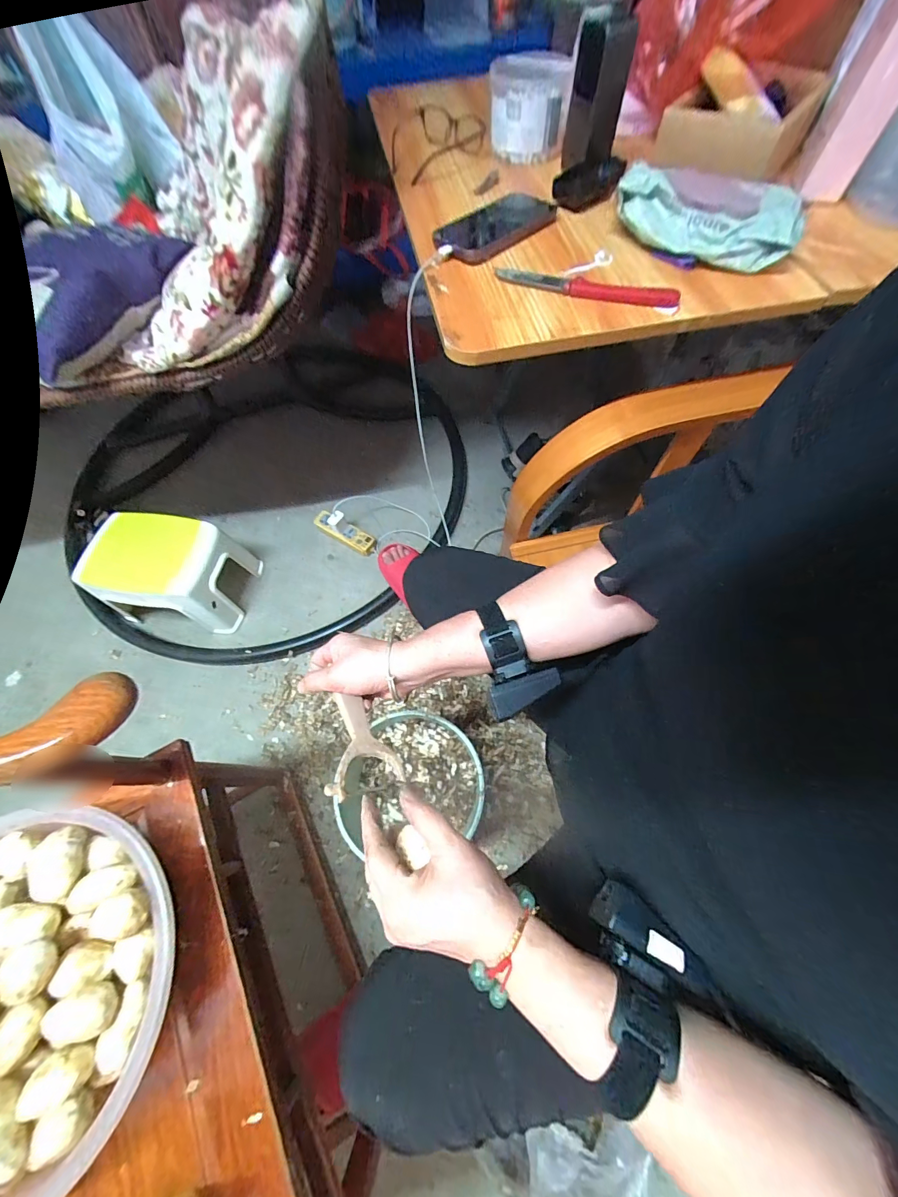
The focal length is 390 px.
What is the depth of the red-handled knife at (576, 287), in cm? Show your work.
Edges: (497, 277), (679, 301)
Actual span parallel to the image plane ≈ 20.6 cm
Span in pixels = √((679 − 497)² + (301 − 277)²) = 184 px
Distance = focal length × actual span ÷ span in pixels = 390 × 20.6 ÷ 184 = 43.7 cm
